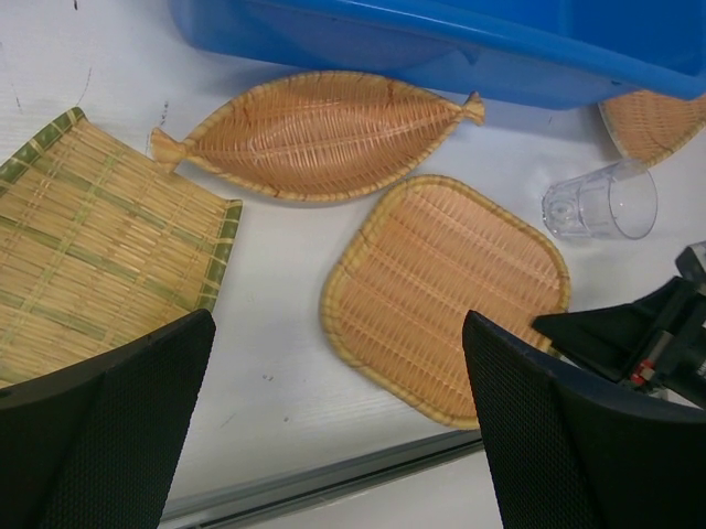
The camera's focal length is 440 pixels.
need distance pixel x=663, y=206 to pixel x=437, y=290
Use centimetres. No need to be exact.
43cm

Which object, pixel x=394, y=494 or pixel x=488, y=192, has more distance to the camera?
pixel x=488, y=192

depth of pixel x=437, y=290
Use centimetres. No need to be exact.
42cm

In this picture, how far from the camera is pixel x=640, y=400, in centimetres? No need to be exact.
8cm

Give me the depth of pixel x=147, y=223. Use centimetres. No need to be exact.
31cm

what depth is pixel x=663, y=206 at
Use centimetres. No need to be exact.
62cm

